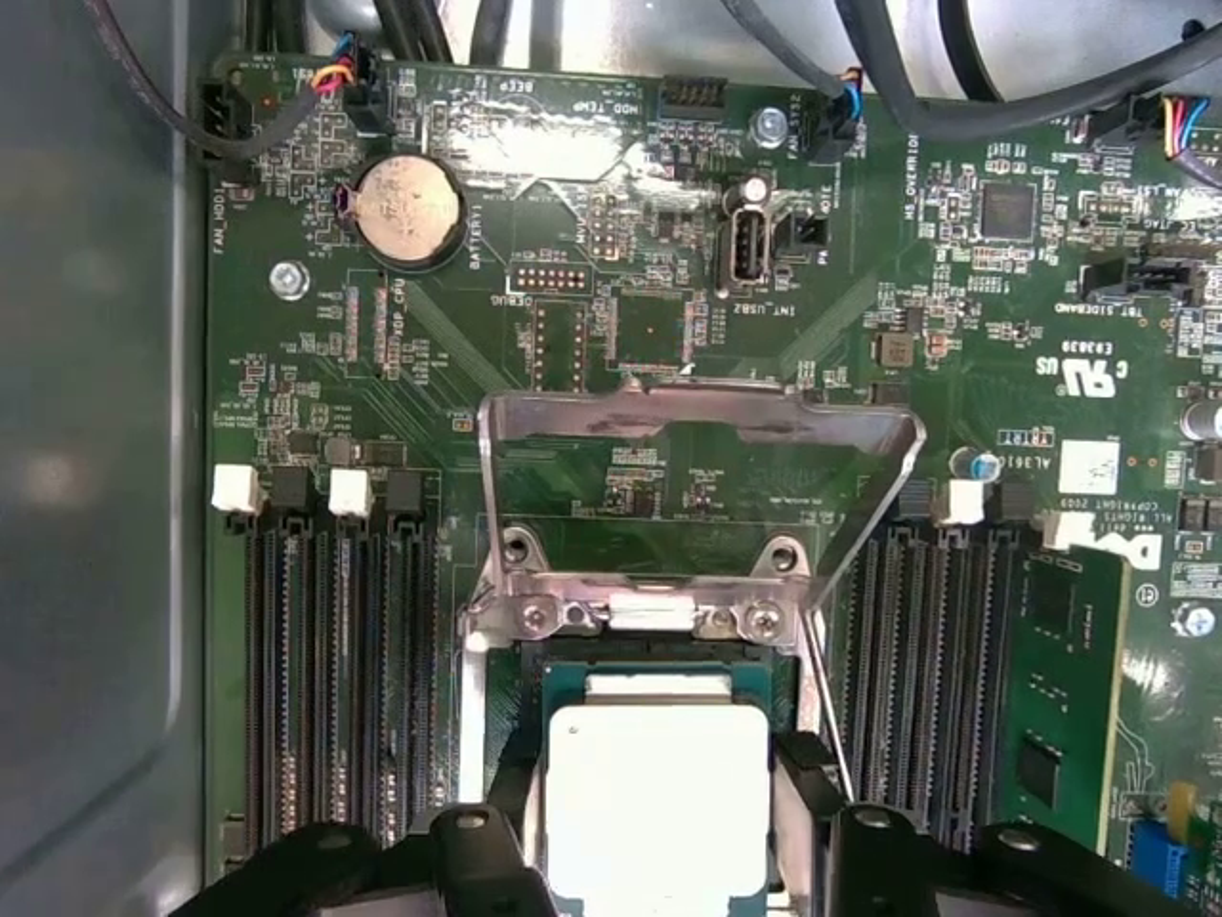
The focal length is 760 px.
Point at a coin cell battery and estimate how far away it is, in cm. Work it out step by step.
Position in the image: (403, 209)
Edge pixels: (371, 162), (448, 257)
Apparent size = √((448 − 371)² + (257 − 162)²) = 122 px
Actual size ≈ 2.3 cm
Distance = focal length × actual size / apparent size = 760 × 2.3 / 122 = 14.3 cm
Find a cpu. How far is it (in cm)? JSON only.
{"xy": [655, 772], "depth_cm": 14.5}
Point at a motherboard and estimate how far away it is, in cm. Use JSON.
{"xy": [631, 285], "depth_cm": 15.5}
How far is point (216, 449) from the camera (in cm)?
15.2
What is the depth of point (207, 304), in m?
0.15
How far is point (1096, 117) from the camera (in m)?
0.16
